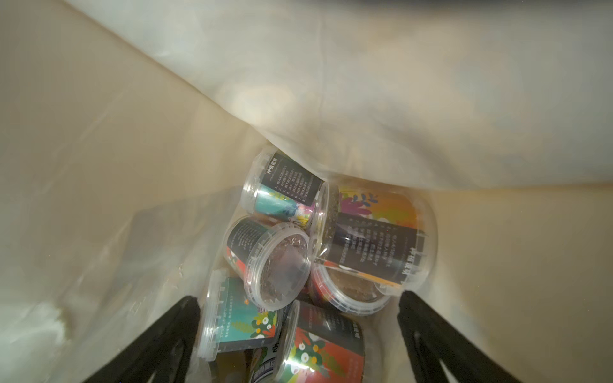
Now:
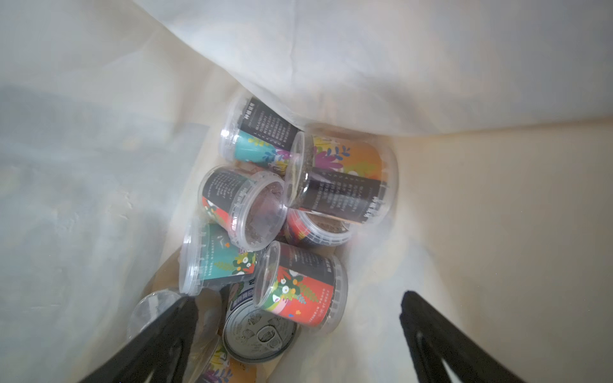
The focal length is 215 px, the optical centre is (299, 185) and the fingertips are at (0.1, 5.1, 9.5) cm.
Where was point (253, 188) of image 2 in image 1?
[271, 240]
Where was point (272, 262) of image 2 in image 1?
[291, 324]
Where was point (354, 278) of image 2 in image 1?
[390, 352]
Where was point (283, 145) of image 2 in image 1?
[304, 200]
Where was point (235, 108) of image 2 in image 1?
[258, 163]
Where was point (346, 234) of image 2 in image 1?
[378, 302]
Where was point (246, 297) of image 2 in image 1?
[269, 369]
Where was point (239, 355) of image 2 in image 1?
out of view
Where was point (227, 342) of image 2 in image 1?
out of view
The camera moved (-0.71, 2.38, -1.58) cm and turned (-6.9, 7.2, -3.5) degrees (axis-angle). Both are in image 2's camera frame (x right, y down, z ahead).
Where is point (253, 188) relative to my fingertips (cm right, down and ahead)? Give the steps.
Match in image 1: (271, 240)
Lens distortion: small, but non-square pixels can throw off triangulation
Depth ~ 18.9 cm
Right of the camera = (x - centre x) * depth / focal length = (253 - 299) * 18.9 / 215 = -4.0 cm
Down from the camera = (y - centre y) * depth / focal length = (188 - 185) * 18.9 / 215 = 0.3 cm
From the fingertips = (right, down, depth) - fingertips = (-4.0, 0.3, 18.9) - (0.1, 5.1, 9.5) = (-4.1, -4.8, 9.4) cm
Between the fingers? no
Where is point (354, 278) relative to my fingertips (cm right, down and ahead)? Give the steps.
Match in image 1: (390, 352)
Lens distortion: small
Without the rotation = (390, 352) rotated by (6.9, -7.2, 3.5) degrees = (346, 312)
Disparity in y = 312 - 278 = 34 px
Pixels from centre = 312 - 185 = 127 px
Depth = (focal length * move down - pixels from centre * move ahead) / disparity = (215 * 2.38 - 127 * (-1.58)) / 34 = (511.7 - (-200.66)) / 34 = 712.36 / 34 = 21.0 cm
Right of the camera ~ 5.4 cm
Down from the camera ~ 8.6 cm
From the fingertips = (right, down, depth) - fingertips = (5.4, 8.6, 21.0) - (0.1, 5.1, 9.5) = (5.3, 3.5, 11.5) cm
Between the fingers? no
